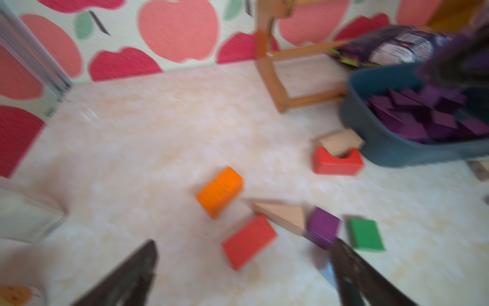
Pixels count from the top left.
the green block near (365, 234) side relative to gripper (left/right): right
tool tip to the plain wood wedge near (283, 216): 12 centimeters
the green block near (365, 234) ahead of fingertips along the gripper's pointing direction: 7 centimeters
